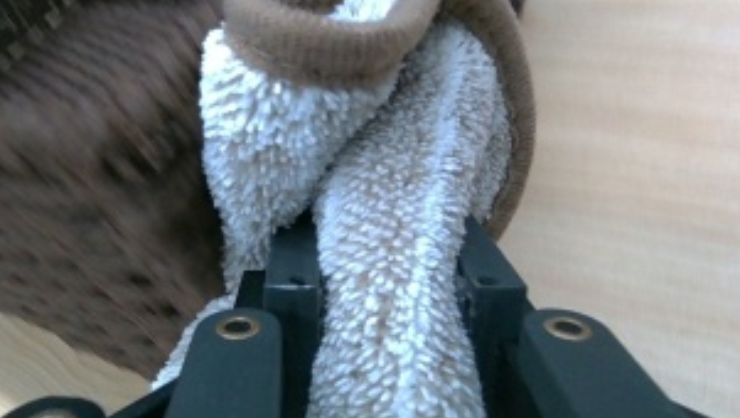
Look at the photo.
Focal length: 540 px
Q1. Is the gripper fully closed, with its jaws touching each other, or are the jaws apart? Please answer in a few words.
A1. Jaws apart

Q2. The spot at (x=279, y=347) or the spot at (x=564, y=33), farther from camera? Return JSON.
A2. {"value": "spot at (x=564, y=33)"}

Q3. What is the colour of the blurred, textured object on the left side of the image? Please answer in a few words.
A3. Dark brown

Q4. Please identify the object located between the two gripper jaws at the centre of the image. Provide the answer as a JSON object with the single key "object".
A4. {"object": "fleecy cloth"}

